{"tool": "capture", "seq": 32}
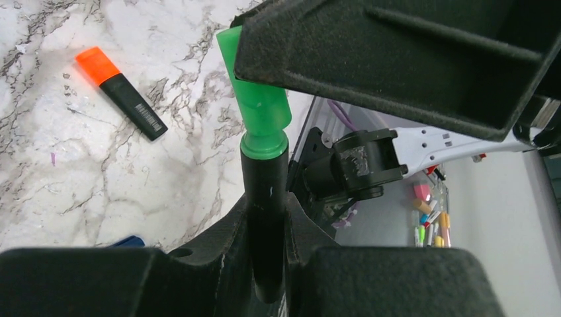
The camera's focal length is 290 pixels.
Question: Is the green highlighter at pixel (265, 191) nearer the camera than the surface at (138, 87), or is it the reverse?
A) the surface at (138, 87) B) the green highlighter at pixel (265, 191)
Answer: B)

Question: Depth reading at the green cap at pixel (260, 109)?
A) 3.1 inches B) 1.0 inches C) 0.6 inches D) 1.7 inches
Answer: A)

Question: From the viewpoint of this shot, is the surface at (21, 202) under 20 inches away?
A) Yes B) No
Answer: A)

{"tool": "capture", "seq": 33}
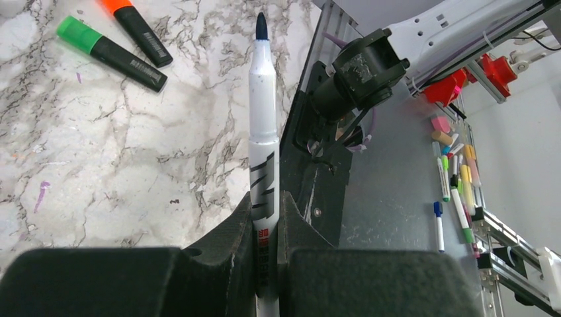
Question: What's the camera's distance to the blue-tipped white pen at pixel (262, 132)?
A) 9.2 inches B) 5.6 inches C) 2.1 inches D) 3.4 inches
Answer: D)

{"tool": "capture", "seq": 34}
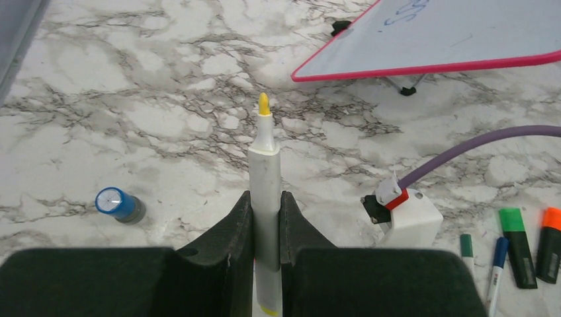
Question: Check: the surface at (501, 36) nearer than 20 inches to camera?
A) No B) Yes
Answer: B)

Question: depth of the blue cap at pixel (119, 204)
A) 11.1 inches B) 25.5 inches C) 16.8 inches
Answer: A)

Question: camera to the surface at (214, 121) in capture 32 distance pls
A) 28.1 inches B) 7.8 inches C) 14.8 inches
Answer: C)

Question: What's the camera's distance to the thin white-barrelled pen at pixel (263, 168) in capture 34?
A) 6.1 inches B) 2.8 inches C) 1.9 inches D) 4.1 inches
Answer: D)

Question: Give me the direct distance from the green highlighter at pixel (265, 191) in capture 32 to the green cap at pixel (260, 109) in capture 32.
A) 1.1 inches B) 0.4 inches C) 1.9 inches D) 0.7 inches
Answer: A)

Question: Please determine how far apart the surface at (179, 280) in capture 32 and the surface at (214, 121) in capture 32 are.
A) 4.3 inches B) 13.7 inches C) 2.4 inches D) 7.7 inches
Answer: B)

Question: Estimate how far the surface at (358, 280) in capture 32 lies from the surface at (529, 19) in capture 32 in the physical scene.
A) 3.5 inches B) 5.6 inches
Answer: A)

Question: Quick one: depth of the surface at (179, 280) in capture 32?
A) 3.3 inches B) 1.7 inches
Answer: B)

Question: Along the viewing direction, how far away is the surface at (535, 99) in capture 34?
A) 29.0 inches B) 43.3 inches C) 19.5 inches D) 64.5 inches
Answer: C)

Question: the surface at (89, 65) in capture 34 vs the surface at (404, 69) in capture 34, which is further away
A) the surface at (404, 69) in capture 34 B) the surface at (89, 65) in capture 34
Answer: B)

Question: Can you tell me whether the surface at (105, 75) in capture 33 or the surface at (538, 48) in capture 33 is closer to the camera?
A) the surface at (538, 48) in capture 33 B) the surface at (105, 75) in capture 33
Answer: B)

